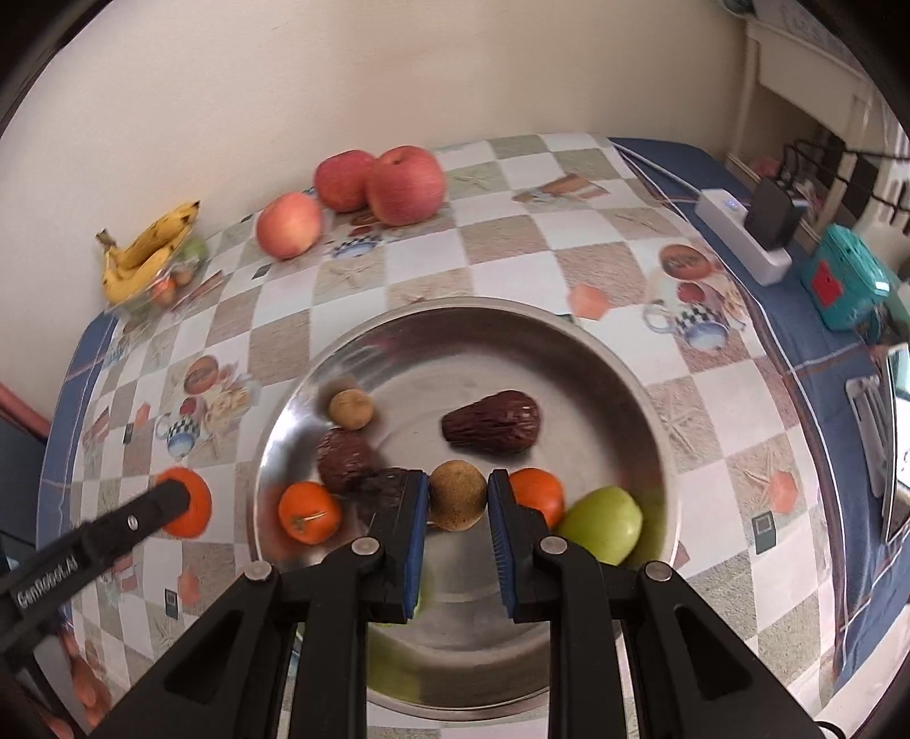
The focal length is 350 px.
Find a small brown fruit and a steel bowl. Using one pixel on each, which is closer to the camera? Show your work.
Small brown fruit: pixel (352, 409), depth ≈ 20.4 cm
Steel bowl: pixel (459, 663), depth ≈ 14.3 cm
Depths: 14.3 < 20.4
Answer: steel bowl
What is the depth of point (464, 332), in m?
0.218
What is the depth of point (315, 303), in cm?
27.2
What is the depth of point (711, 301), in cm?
21.2
